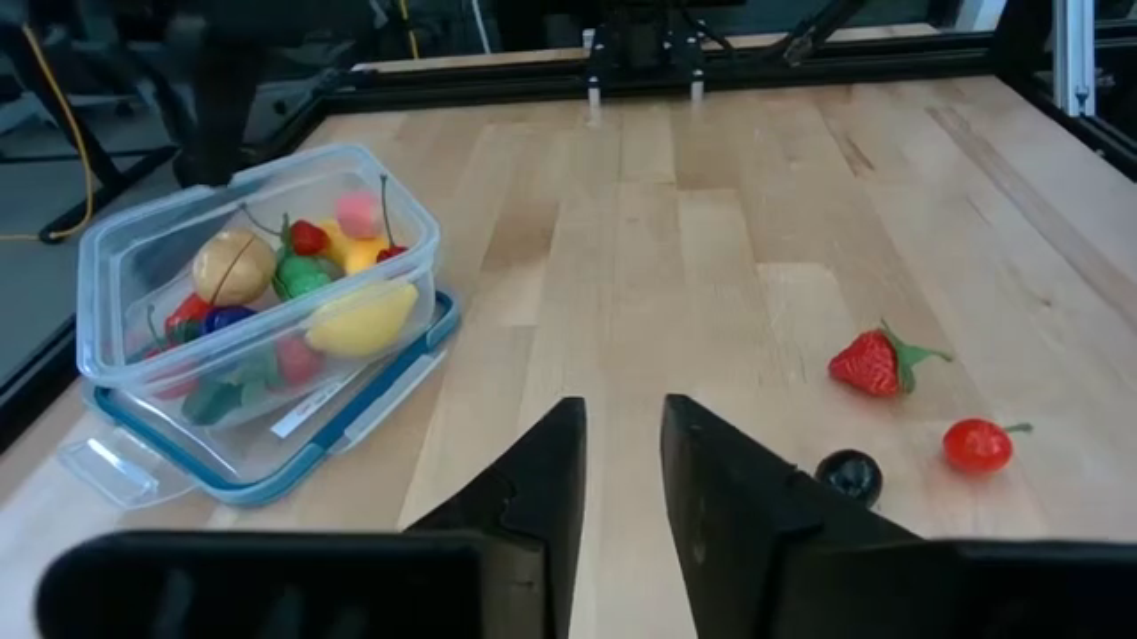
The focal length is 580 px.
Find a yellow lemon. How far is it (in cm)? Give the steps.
Pixel: (357, 322)
Edge pixels: (308, 341), (413, 306)
Span in the image = sqrt((413 - 308)^2 + (341 - 306)^2) = 111 px
Real span ≈ 5.5 cm
Depth = focal length * real span / span in the image = 580 * 5.5 / 111 = 28.7 cm
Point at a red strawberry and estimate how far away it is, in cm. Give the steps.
Pixel: (874, 362)
Edge pixels: (874, 394), (900, 341)
Span in the image = sqrt((900 - 874)^2 + (394 - 341)^2) = 59 px
Real span ≈ 2.8 cm
Depth = focal length * real span / span in the image = 580 * 2.8 / 59 = 27.5 cm
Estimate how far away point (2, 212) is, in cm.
243.4
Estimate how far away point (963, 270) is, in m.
0.35
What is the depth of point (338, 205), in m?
0.35
